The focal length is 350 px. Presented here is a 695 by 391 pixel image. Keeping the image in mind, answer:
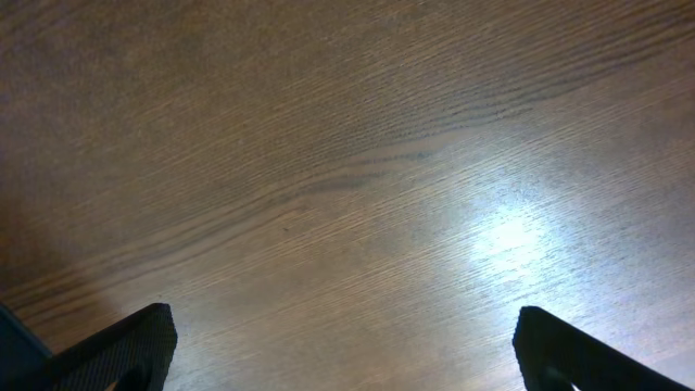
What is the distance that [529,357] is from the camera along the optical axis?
8.8 centimetres

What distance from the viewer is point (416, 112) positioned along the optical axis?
0.242m

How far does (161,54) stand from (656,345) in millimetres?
485

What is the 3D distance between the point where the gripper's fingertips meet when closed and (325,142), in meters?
0.166

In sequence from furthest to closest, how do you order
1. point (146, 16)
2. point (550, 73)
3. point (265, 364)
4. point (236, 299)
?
point (265, 364), point (236, 299), point (550, 73), point (146, 16)

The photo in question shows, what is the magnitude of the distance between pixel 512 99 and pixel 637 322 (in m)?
0.251

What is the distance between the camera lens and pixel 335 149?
247 mm

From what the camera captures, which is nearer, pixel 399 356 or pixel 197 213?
pixel 197 213

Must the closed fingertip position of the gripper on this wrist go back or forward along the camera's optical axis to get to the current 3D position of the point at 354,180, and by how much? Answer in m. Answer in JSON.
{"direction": "forward", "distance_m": 0.161}

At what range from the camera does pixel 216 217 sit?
25.8cm

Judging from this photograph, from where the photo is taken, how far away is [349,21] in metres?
0.220

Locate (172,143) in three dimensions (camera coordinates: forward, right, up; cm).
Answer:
(23.8, -11.7, 3.4)

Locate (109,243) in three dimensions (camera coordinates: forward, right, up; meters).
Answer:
(0.259, -0.174, -0.037)

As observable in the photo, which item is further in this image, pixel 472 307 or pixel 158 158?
pixel 472 307

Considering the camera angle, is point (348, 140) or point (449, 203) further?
point (449, 203)

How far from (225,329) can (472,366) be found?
22.5cm

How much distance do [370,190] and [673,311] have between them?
307 millimetres

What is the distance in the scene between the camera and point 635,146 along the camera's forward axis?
0.857ft

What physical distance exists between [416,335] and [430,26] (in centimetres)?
24.5

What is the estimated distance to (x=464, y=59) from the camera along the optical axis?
232mm

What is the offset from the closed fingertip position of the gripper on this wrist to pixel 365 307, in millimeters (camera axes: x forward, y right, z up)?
(199, 18, -60)

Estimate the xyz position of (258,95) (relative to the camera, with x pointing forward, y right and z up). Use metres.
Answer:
(0.231, -0.056, 0.065)

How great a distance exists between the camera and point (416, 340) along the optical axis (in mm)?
310

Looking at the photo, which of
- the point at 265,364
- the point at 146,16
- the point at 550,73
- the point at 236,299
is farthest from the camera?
the point at 265,364

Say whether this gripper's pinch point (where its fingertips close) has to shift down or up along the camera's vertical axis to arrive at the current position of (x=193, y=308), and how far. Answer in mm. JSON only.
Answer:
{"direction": "down", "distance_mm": 58}

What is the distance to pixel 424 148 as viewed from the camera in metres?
0.251

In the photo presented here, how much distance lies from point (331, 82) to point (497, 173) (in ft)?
0.455
